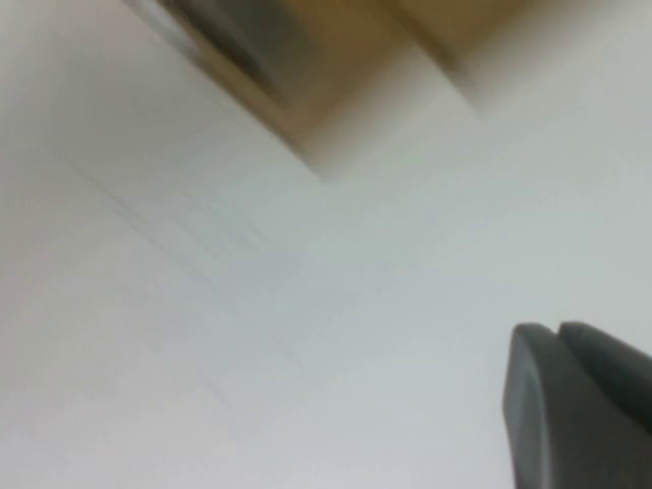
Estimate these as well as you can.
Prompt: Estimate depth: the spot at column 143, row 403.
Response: 328 mm

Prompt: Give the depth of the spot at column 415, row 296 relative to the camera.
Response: 389 mm

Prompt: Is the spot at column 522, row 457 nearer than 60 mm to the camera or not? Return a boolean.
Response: False

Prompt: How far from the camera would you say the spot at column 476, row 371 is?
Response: 388 mm

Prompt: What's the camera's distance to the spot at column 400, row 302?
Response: 385 mm

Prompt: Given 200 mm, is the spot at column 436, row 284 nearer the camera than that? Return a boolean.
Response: False

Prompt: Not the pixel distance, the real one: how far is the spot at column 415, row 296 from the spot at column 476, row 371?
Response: 60 mm

